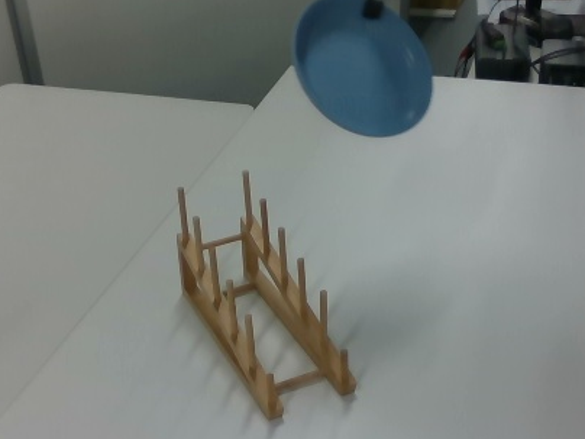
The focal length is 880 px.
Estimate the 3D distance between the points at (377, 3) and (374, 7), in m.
0.007
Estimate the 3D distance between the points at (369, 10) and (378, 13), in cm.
1.2
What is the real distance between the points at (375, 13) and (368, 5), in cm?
1.4
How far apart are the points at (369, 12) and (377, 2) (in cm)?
1.6
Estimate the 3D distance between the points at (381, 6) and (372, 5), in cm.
1.1
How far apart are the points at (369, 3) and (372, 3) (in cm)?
0.8
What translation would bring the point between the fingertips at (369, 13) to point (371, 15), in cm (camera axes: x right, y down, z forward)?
0.0, 0.7, -1.4
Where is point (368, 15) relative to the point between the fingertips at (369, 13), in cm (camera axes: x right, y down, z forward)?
-0.4, 0.6, -1.4
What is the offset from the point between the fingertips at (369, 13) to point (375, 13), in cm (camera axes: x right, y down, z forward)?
0.5, 0.6, -1.7
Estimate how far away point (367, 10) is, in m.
1.123
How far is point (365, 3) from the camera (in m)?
1.129
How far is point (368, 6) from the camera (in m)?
1.119
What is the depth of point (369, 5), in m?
1.118
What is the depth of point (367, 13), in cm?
112.6
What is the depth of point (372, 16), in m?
1.129
